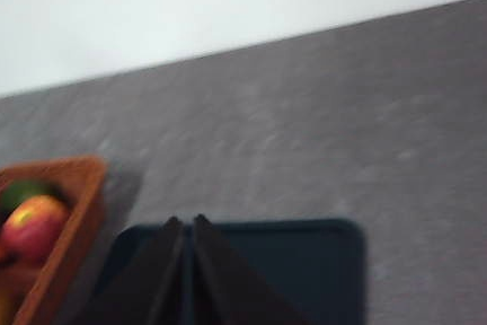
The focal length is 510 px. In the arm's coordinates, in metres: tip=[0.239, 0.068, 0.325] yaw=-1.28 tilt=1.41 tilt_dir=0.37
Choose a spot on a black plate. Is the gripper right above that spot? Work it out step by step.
Black plate: at (311, 271)
Spot straight below the gripper: below the picture
Offset right in the picture ≈ -0.010 m
Offset up in the picture ≈ 0.222 m
Picture right, in the arm's axes = (cos(yaw), sin(yaw)) = (cos(-1.28), sin(-1.28)) = (0.287, -0.958)
Picture up, in the arm's axes = (-sin(yaw), cos(yaw)) = (0.958, 0.287)
Move = offset right × picture right + offset up × picture up = -0.010 × (0.287, -0.958) + 0.222 × (0.958, 0.287) = (0.210, 0.073) m
New position = tip + move = (0.239, 0.068) + (0.210, 0.073) = (0.449, 0.141) m
Length of the move = √(0.210² + 0.073²) = 0.222 m
Lined up (within 0.02 m)? 0.222 ≥ 0.02, so no
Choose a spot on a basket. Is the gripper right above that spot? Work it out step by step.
Basket: at (77, 229)
Spot straight below the gripper: below the picture
Offset right in the picture ≈ -0.226 m
Offset up in the picture ≈ 0.302 m
Picture right, in the arm's axes = (cos(yaw), sin(yaw)) = (cos(-1.28), sin(-1.28)) = (0.287, -0.958)
Picture up, in the arm's axes = (-sin(yaw), cos(yaw)) = (0.958, 0.287)
Move = offset right × picture right + offset up × picture up = -0.226 × (0.287, -0.958) + 0.302 × (0.958, 0.287) = (0.224, 0.303) m
New position = tip + move = (0.239, 0.068) + (0.224, 0.303) = (0.463, 0.371) m
Length of the move = √(0.224² + 0.303²) = 0.377 m
Lined up (within 0.02 m)? 0.377 ≥ 0.02, so no
